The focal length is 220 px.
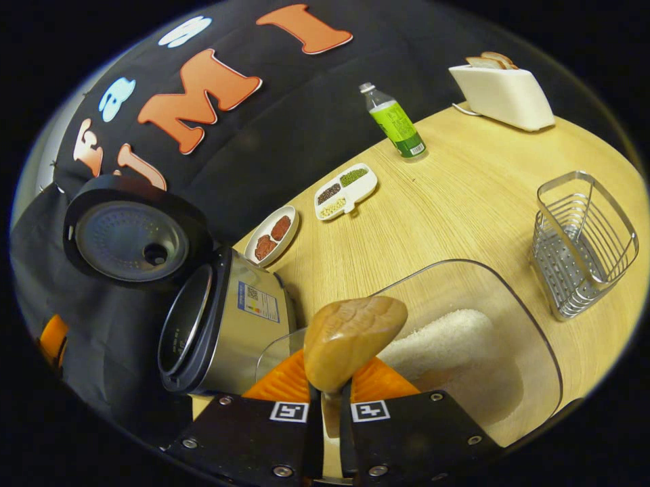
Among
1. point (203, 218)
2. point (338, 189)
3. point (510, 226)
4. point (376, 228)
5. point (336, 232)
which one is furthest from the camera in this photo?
point (338, 189)

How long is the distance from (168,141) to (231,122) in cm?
24.1

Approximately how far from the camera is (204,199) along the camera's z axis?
70.0 centimetres

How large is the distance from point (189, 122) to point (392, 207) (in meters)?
0.662

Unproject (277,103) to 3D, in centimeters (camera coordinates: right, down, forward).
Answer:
(-13.7, -46.1, 48.9)

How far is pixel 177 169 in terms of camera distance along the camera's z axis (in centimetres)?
58.5

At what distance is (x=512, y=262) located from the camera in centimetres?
17.0

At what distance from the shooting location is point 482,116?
347mm

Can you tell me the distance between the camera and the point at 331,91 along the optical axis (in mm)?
474

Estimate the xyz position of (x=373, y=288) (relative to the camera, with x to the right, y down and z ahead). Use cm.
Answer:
(6.6, 6.9, 28.3)

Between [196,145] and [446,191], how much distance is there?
71.1cm

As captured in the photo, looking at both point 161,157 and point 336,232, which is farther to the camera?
point 161,157

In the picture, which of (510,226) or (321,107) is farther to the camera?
(321,107)

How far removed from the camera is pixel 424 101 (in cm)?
48.2

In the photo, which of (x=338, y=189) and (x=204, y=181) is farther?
(x=204, y=181)

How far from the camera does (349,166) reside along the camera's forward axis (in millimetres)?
616

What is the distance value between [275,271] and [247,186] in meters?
0.391

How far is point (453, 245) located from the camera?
24.0cm

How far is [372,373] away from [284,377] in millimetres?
47

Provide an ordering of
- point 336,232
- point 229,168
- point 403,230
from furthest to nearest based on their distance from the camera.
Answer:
1. point 229,168
2. point 336,232
3. point 403,230

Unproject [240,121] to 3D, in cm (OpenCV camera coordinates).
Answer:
(-25.4, -41.8, 51.6)

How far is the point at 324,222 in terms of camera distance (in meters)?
0.487

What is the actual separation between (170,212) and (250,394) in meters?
0.255
